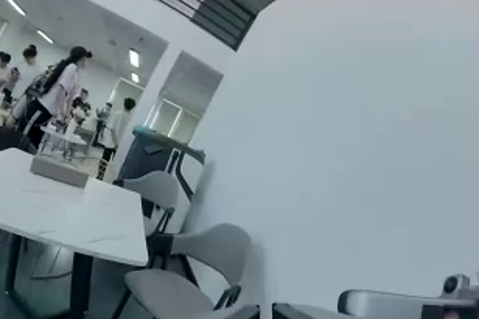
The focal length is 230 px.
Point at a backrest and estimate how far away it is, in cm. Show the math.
Pixel: (221, 246)
Endpoints: (205, 262), (226, 225)
Size in the image = √((226 - 205)² + (262 - 225)²) = 43 px
Real size ≈ 23.0 cm
Distance from the camera = focal length × real size / size in the image = 230 × 23.0 / 43 = 123.0 cm
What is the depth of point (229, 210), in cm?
176.9
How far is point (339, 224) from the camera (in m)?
1.00
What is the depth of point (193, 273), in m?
1.87
